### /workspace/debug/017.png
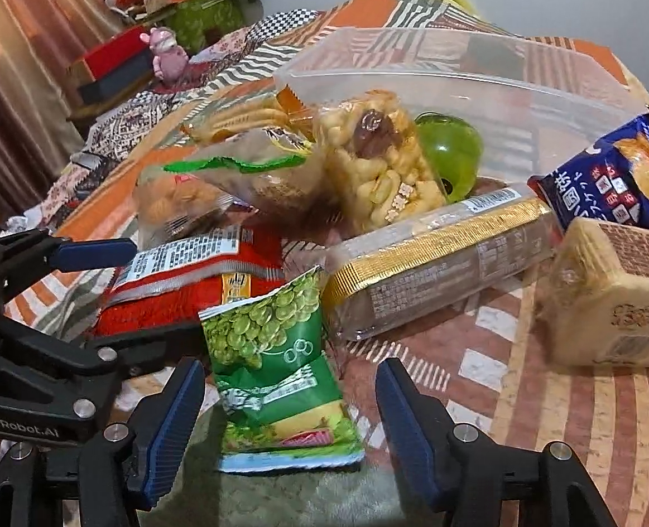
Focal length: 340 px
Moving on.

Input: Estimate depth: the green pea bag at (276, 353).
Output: The estimated depth of the green pea bag at (276, 353) from the camera is 11.3 cm.
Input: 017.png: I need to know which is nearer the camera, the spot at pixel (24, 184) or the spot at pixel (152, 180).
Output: When the spot at pixel (24, 184) and the spot at pixel (152, 180) are compared by distance to the camera, the closer is the spot at pixel (152, 180).
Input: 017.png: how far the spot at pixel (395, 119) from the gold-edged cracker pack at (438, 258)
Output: The 3D distance between the spot at pixel (395, 119) and the gold-edged cracker pack at (438, 258) comes to 8.0 cm.
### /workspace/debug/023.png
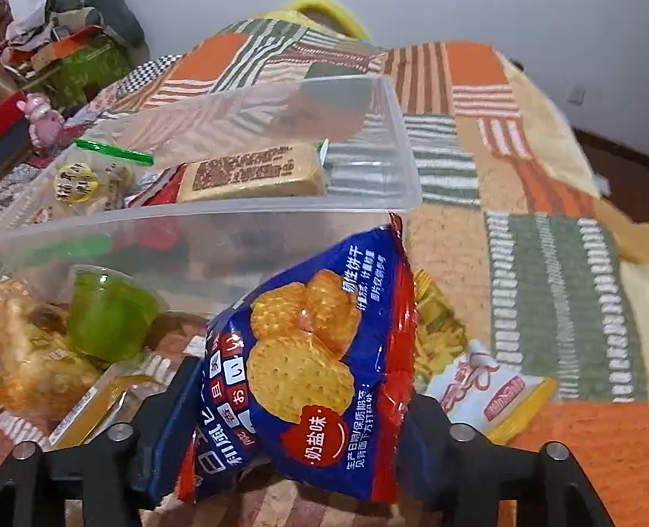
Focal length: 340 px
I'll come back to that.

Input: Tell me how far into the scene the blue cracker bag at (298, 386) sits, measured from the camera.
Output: From the look of it, the blue cracker bag at (298, 386) is 8.3 cm from the camera.
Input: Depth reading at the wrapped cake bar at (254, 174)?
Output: The wrapped cake bar at (254, 174) is at a depth of 15.8 cm.
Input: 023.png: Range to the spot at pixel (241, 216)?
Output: The photo places the spot at pixel (241, 216) at a depth of 11.8 cm.
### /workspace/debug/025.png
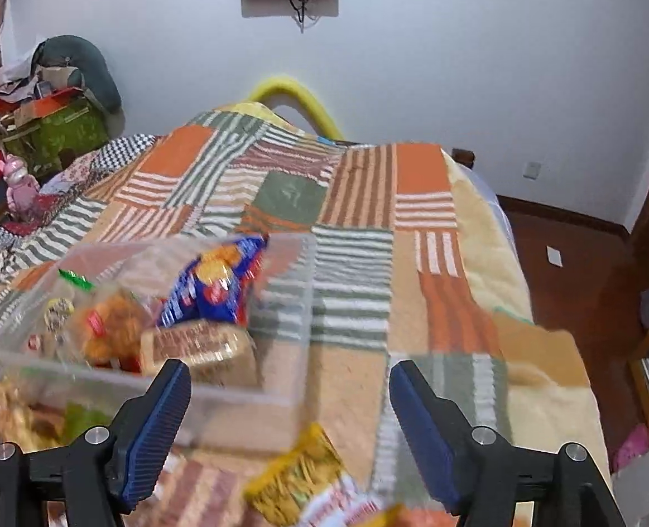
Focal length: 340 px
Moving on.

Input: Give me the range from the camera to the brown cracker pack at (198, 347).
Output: The depth of the brown cracker pack at (198, 347) is 20.3 cm.
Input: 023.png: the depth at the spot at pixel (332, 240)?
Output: The spot at pixel (332, 240) has a depth from the camera of 12.2 cm.
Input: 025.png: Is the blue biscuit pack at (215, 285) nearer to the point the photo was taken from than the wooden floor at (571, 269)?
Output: yes
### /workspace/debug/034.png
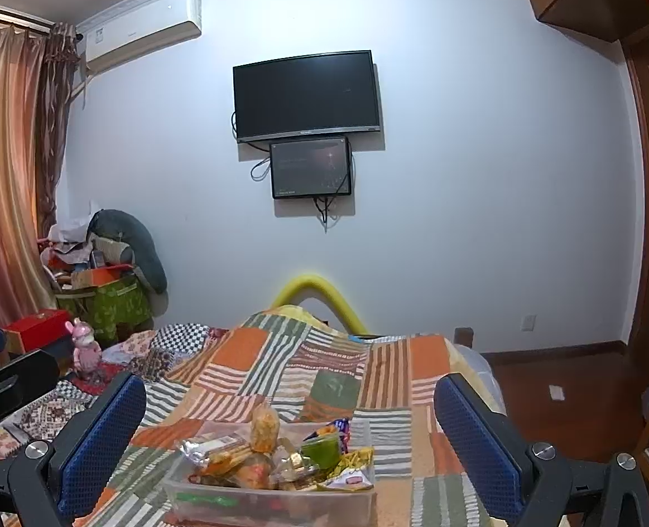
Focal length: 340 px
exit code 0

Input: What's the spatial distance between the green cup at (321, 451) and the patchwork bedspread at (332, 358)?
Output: Going straight from the green cup at (321, 451) to the patchwork bedspread at (332, 358) covers 53.1 cm.
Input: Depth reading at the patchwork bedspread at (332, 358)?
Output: Seen from the camera, the patchwork bedspread at (332, 358) lies at a depth of 89.6 cm.
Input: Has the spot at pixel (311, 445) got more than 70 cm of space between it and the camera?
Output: no
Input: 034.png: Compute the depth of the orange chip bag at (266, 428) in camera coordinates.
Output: The scene depth at the orange chip bag at (266, 428) is 40.1 cm.
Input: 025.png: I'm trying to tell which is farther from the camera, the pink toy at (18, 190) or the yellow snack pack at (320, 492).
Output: Depth comparison of the pink toy at (18, 190) and the yellow snack pack at (320, 492): the farther is the pink toy.
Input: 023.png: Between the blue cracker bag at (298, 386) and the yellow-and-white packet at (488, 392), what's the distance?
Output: The vector from the blue cracker bag at (298, 386) to the yellow-and-white packet at (488, 392) has a length of 6.8 cm.
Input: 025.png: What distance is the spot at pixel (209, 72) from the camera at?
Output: From the lens, the spot at pixel (209, 72) is about 136.8 cm away.
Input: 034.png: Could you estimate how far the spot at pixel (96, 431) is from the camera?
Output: Measured from the camera, the spot at pixel (96, 431) is 7.2 cm away.
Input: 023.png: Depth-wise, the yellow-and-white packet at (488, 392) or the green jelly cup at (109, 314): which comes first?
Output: From the camera's viewpoint, the closer of the yellow-and-white packet at (488, 392) and the green jelly cup at (109, 314) is the yellow-and-white packet.
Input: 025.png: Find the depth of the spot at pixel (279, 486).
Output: The depth of the spot at pixel (279, 486) is 16.4 cm.
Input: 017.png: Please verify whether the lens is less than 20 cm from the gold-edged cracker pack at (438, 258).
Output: yes
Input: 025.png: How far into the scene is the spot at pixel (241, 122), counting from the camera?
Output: The camera sees the spot at pixel (241, 122) at a depth of 76.9 cm.
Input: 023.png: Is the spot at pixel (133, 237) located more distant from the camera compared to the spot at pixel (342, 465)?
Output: yes
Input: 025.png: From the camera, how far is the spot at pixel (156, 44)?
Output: The range from the camera to the spot at pixel (156, 44) is 126.2 cm.
